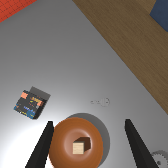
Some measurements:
* **sideways and up-down gripper shift to the bowl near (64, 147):** left: 6.5 cm, down: 23.6 cm
* **sideways and up-down gripper shift to the gear:** right: 19.5 cm, down: 22.7 cm
* **sideways and up-down gripper shift to the block near (78, 147):** left: 2.2 cm, down: 20.7 cm
* **left/right shift for the box near (29, 105):** left: 17.4 cm
* **fingertips to the bowl along approach axis:** 14.4 cm
